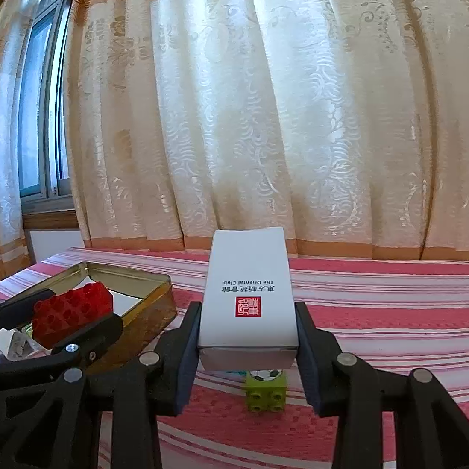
the white box at (248, 325) aperture needed (centimetres) = 4
the gold tin or the green block farther away = gold tin
estimated depth of the white box at (248, 325) (centimetres) = 10
